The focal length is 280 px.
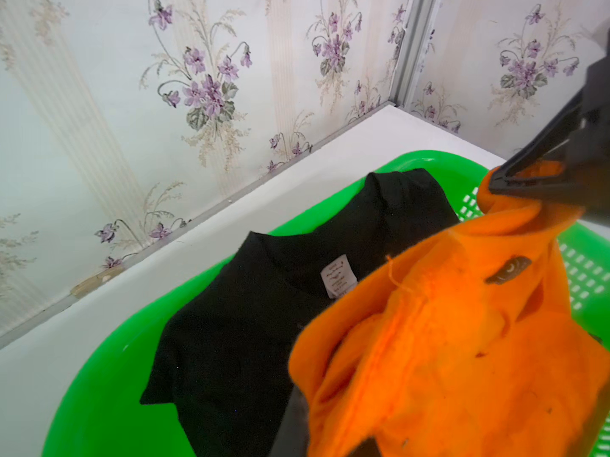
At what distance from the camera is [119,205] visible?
30.5 centimetres

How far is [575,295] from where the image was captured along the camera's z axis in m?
0.240

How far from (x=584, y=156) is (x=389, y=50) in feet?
1.681

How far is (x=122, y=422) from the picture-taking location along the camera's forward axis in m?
0.166

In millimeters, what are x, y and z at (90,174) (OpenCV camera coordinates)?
(-192, -46, 273)

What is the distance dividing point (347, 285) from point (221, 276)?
0.343 ft

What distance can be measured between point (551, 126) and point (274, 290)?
0.198m

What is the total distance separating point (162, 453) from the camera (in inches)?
6.98

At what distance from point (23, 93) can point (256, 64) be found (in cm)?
20.9

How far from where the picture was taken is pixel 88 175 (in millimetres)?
273

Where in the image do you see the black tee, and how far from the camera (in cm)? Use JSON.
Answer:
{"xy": [242, 339], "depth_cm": 17.4}

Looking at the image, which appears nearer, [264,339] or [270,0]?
[264,339]

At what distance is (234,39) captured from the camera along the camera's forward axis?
0.304 meters

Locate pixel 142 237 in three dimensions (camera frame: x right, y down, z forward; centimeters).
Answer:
(-18.3, 0.8, 34.1)

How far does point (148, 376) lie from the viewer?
178mm

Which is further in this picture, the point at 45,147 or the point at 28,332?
the point at 28,332

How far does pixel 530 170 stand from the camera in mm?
181

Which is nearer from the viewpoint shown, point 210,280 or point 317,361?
point 317,361
